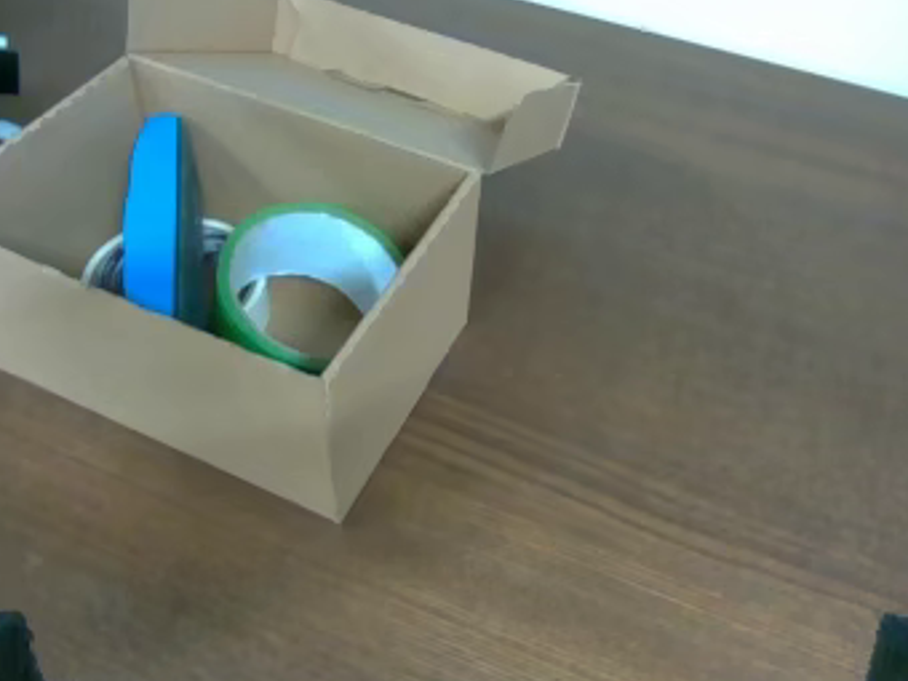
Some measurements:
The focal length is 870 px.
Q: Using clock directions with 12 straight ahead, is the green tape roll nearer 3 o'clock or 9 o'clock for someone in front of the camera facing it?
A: 3 o'clock
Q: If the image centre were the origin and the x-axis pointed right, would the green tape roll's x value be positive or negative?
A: negative
